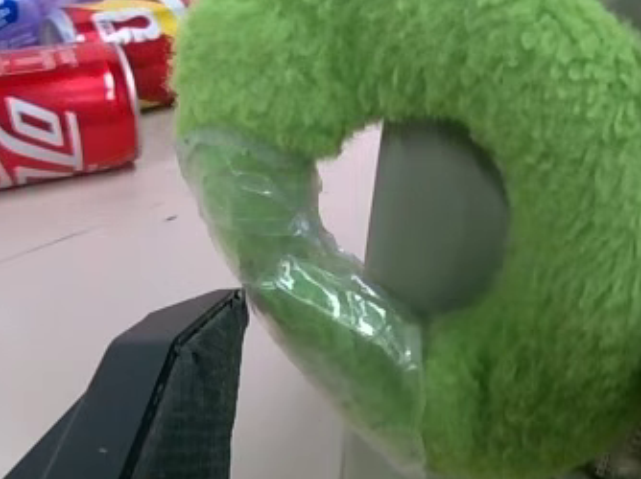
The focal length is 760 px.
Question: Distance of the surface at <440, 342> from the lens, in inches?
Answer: Depth: 3.8 in.

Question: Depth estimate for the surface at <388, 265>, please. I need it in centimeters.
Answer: I'd say 10.8 cm.

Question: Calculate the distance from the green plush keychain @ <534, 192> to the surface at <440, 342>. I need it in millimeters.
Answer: I'd say 23 mm.

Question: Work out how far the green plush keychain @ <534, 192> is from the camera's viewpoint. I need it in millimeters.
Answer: Looks like 87 mm.

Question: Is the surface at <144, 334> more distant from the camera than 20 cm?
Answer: no

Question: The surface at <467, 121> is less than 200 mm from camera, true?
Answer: yes

